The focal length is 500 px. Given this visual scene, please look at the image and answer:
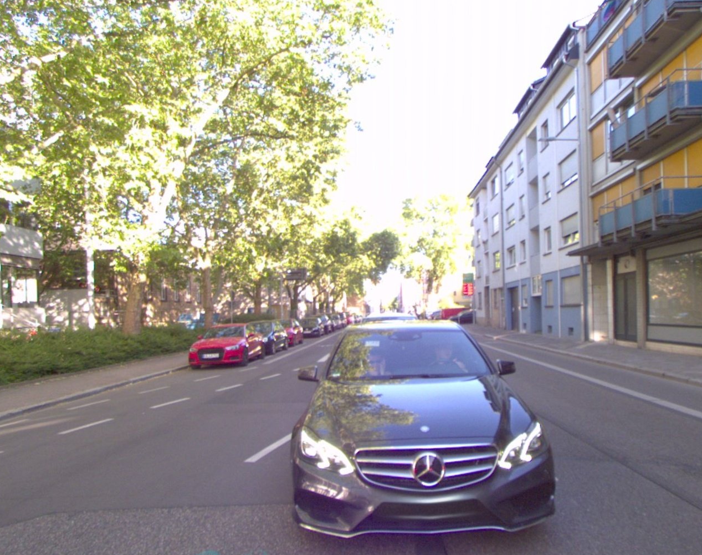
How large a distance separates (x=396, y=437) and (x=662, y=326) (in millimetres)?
15512

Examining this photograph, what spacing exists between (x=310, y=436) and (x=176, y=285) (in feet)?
171

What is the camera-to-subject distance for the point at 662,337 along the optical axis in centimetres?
1523

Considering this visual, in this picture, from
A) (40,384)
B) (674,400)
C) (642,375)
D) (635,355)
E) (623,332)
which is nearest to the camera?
(674,400)

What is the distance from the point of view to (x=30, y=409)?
10.1m

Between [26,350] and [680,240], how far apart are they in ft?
59.8

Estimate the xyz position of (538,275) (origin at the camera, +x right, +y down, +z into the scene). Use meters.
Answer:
(10.80, -0.05, 28.10)

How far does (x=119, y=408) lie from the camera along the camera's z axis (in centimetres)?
1014

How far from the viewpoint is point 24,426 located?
8.96 metres

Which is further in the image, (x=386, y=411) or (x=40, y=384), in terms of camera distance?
(x=40, y=384)

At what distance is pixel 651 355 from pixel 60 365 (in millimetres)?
17292

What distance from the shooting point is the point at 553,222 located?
83.1 ft

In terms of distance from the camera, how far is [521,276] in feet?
103

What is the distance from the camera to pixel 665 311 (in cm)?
1610

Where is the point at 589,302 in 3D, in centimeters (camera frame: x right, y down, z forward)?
(1014, 109, 2059)

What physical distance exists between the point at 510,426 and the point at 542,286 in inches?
998

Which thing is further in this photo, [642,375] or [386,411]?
[642,375]

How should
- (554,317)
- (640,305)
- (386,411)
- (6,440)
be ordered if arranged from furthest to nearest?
(554,317) > (640,305) > (6,440) > (386,411)

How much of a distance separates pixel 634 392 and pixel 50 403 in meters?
12.0

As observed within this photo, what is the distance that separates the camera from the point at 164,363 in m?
18.6

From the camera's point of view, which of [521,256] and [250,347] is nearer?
[250,347]

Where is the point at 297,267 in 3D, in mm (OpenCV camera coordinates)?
(-5459, -909, 55343)

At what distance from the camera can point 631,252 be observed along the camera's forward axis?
1701 centimetres
